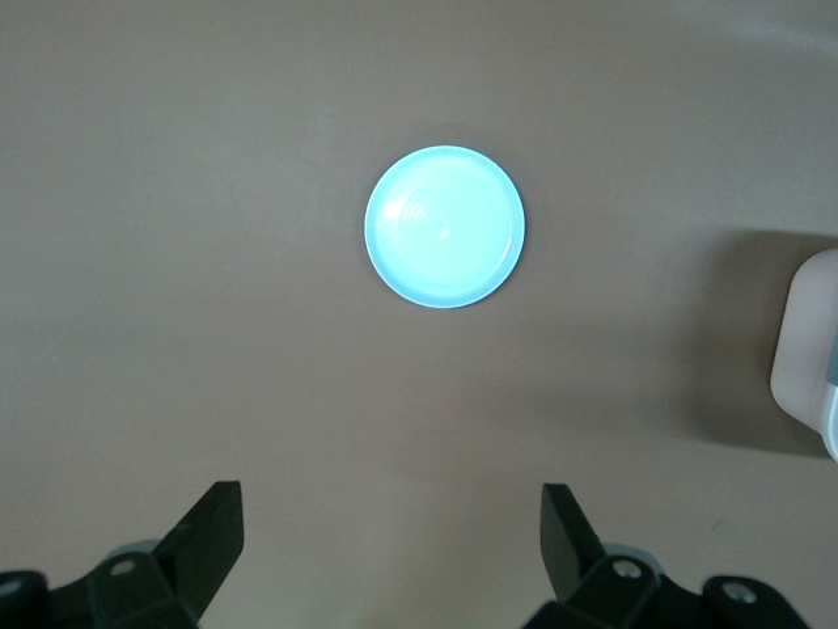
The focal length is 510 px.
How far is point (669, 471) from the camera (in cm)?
62.0
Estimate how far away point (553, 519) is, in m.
0.136
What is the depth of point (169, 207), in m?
0.629
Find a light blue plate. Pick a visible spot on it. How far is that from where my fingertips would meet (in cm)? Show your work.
Where the fingertips would meet: pixel (391, 512), depth ≈ 16.4 cm
Light blue plate: pixel (443, 228), depth ≈ 60.2 cm
Forward = object depth − fingertip depth = 60.2 − 16.4 = 43.8 cm
Right of the fingertips ≈ 3.4 cm
Down from the fingertips ≈ -17.1 cm
Distance = √(forward² + right² + down²) = √(43.8² + 3.4² + (-17.1)²) = 47.1 cm
